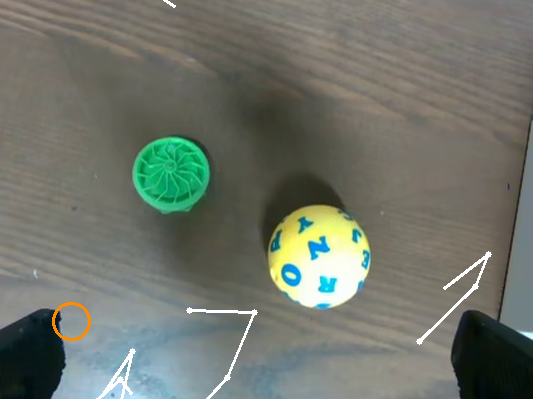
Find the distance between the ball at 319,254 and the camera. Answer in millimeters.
239
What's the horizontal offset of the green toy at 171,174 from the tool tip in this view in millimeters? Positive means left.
55
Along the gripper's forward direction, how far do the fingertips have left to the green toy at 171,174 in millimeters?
182
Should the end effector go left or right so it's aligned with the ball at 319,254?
right
